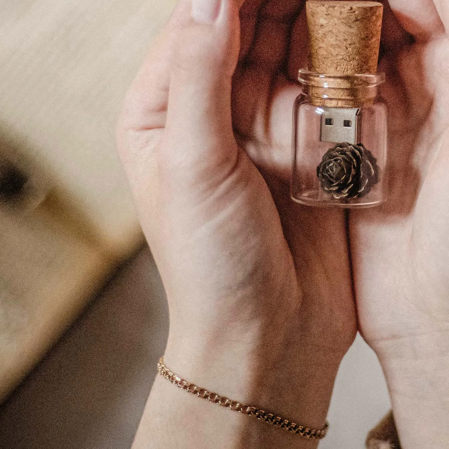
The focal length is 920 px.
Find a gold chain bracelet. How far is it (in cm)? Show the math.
Position in the image: (241, 406)
Edge pixels: (156, 368), (322, 439)
Span in pixels = √((322 - 156)² + (439 - 368)²) = 181 px
Physical span ≈ 5.6 cm
Depth = focal length · physical span / span in pixels = 920 · 5.6 / 181 = 28.5 cm
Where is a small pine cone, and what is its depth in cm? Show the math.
Position in the image: (347, 171)
Edge pixels: (316, 173), (377, 168)
Span in pixels = √((377 - 316)² + (173 - 168)²) = 61 px
Physical span ≈ 1.9 cm
Depth = focal length · physical span / span in pixels = 920 · 1.9 / 61 = 28.7 cm
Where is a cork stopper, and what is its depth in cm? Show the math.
Position in the image: (343, 36)
Edge pixels: (339, 74), (347, 0)
Span in pixels = √((347 - 339)² + (74 - 0)²) = 74 px
Physical span ≈ 2.2 cm
Depth = focal length · physical span / span in pixels = 920 · 2.2 / 74 = 27.4 cm
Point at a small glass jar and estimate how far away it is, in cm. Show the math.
Position in the image: (339, 141)
Edge pixels: (339, 205), (340, 75)
Span in pixels = √((340 - 339)² + (205 - 75)²) = 130 px
Physical span ≈ 4.1 cm
Depth = focal length · physical span / span in pixels = 920 · 4.1 / 130 = 29.0 cm
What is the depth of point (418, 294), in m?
0.290
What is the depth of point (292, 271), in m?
0.290
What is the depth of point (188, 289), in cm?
27.9
